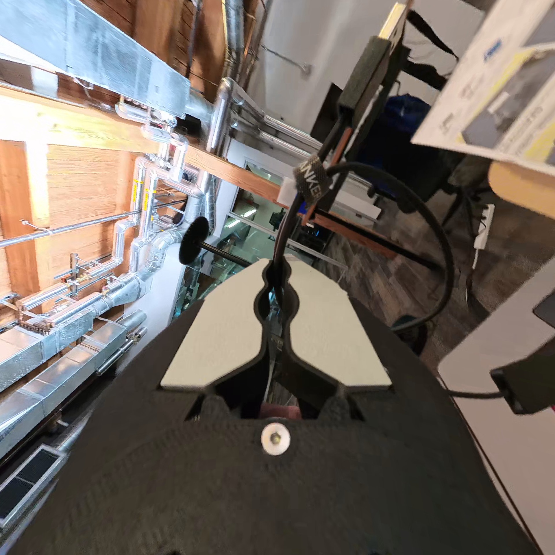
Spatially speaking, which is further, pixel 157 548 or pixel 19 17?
pixel 19 17

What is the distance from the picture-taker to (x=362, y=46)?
3445 millimetres

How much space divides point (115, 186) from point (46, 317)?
1.678 meters

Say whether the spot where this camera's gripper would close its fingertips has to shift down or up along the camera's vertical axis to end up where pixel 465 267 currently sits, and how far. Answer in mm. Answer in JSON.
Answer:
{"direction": "up", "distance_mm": 62}

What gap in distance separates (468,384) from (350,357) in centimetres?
73.3

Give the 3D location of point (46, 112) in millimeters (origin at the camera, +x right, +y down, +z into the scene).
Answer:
(-1396, -1001, 1408)

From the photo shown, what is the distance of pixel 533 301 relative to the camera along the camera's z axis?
1.730 feet

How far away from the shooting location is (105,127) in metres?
1.819

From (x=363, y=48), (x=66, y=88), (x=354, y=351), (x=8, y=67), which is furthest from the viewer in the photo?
(x=363, y=48)

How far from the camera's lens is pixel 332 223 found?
245.4 centimetres

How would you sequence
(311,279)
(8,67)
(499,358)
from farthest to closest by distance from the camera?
(8,67), (499,358), (311,279)

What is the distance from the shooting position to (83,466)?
0.048m

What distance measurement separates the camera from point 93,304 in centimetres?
260.2

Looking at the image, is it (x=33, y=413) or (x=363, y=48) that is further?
(x=363, y=48)

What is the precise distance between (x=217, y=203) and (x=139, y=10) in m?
2.298

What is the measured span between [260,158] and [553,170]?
3.902 metres

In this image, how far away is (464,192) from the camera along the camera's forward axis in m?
1.691

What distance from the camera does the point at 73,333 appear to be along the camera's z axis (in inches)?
93.93

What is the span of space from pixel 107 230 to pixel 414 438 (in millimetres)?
3864

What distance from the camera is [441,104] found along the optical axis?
0.470m

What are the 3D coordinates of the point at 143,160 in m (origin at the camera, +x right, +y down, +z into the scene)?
(-1.469, -1.283, 2.548)

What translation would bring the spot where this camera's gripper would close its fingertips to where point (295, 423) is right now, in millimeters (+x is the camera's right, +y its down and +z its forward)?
(4, 42, -91)

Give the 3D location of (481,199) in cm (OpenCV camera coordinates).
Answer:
(151.7, -57.7, 173.2)

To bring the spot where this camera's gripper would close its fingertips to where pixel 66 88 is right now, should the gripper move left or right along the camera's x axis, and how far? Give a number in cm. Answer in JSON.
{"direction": "left", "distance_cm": 177.2}

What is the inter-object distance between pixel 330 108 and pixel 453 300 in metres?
1.577

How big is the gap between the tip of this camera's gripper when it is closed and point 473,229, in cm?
208.7

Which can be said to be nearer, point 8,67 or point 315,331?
point 315,331
